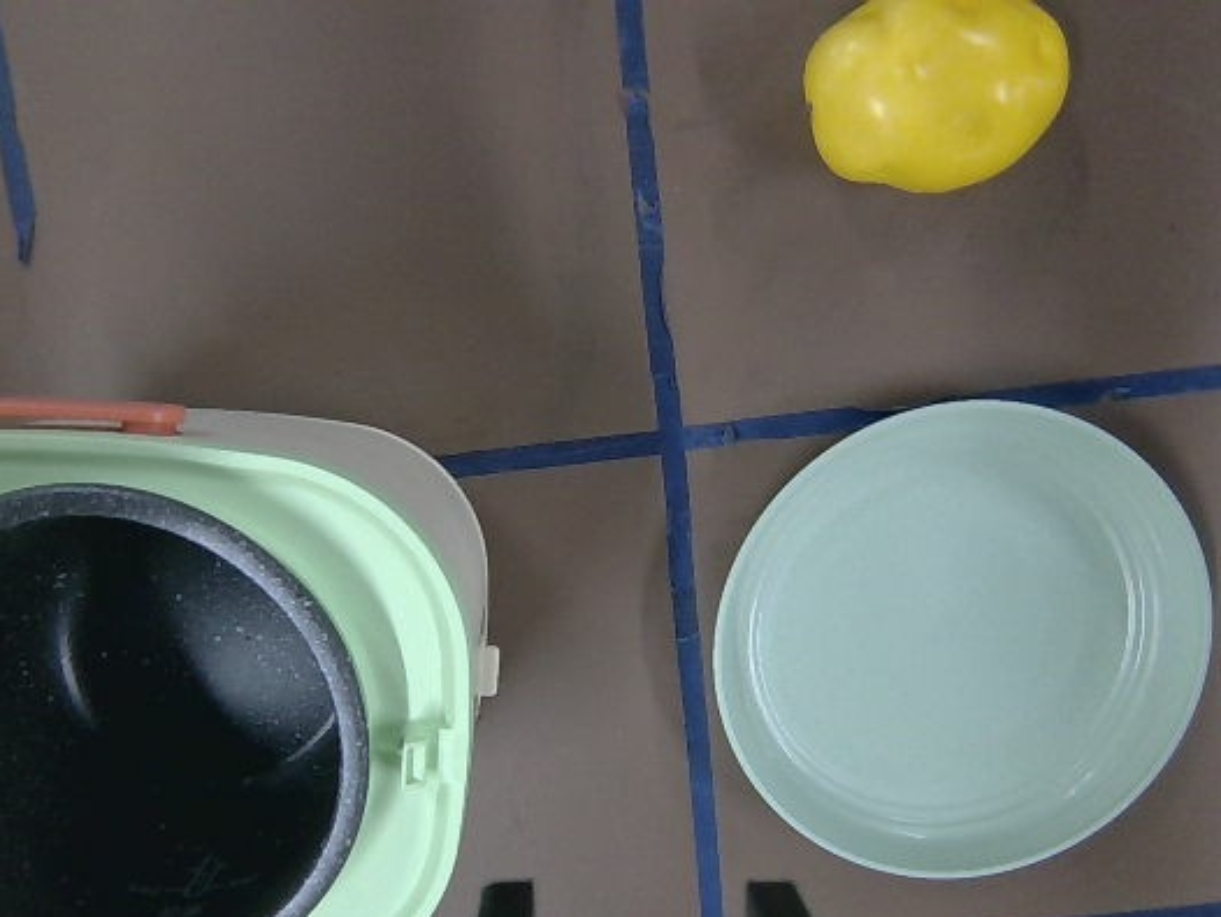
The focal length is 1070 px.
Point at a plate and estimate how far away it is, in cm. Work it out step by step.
Position in the image: (964, 632)
Edges: (716, 639), (1210, 639)
Apparent size = 1210 - 716 = 494 px
True size: about 20.4 cm
Depth = focal length * true size / apparent size = 1070 * 20.4 / 494 = 44.2 cm
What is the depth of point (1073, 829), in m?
0.456
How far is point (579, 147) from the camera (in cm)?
41.6
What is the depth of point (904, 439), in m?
0.423
